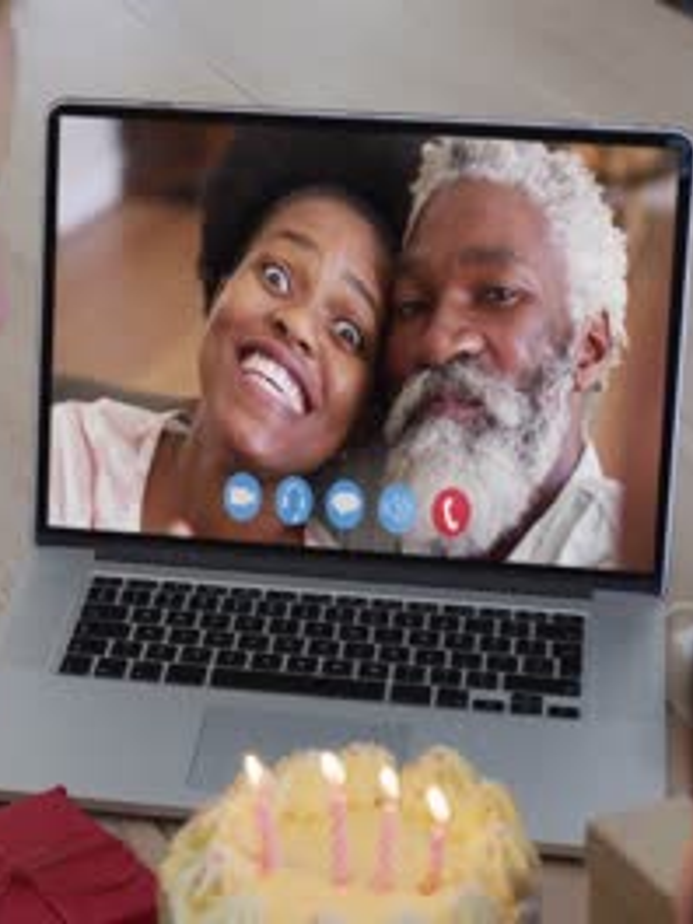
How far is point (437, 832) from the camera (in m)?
0.768
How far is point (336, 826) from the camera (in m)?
0.779
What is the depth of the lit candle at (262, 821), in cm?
78.2
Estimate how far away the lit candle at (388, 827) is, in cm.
77.4
